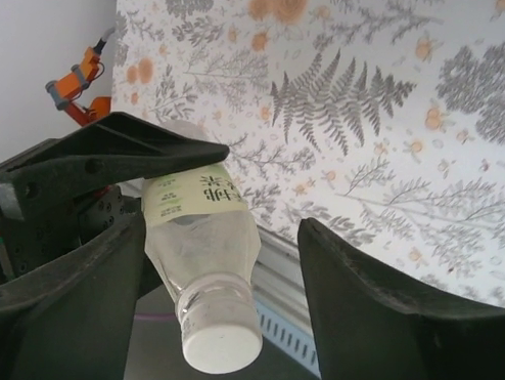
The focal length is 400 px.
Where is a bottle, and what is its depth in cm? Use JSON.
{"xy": [201, 245], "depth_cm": 17.2}
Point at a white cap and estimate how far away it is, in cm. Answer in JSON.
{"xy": [220, 327], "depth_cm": 14.0}
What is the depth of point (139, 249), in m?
0.14
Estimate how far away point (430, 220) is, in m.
0.34
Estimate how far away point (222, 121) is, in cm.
51.4
